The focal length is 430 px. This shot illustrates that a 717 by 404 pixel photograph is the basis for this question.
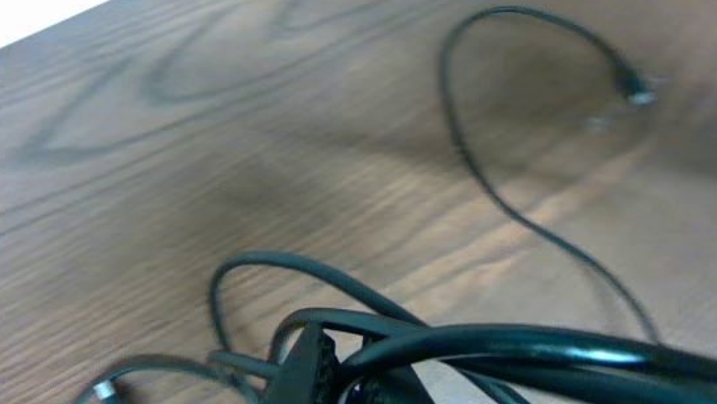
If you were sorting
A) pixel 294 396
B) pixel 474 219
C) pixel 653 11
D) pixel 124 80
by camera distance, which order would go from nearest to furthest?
pixel 294 396, pixel 474 219, pixel 124 80, pixel 653 11

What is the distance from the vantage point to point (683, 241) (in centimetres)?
29.3

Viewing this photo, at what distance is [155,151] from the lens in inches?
11.55

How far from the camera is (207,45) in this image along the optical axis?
1.072 ft

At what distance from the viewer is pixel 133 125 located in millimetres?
299

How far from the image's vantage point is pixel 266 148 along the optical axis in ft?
0.982

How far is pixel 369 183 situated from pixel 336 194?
0.024 m

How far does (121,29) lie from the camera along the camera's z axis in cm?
32.7

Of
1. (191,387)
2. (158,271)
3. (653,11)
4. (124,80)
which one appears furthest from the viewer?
(653,11)

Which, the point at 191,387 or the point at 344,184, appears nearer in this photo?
the point at 191,387

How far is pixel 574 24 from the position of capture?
354mm

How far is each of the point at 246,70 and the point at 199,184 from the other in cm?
9.7

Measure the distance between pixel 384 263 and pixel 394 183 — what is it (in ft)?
0.185

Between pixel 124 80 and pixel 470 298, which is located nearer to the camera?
pixel 470 298

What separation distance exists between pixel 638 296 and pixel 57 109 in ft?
1.376

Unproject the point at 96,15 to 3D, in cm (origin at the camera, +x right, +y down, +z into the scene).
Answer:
(-21.0, -14.9, 33.1)

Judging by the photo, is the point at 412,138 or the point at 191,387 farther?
the point at 412,138

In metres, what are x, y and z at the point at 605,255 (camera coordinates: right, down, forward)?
(0.164, 0.036, 0.286)

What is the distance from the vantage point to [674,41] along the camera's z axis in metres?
0.353

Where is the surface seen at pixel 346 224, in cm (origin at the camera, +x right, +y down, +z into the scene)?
(-0.8, 1.5, 28.3)

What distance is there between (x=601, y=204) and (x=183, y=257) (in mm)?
284

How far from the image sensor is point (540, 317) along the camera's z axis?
0.885 feet

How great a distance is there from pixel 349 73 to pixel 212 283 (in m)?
0.182
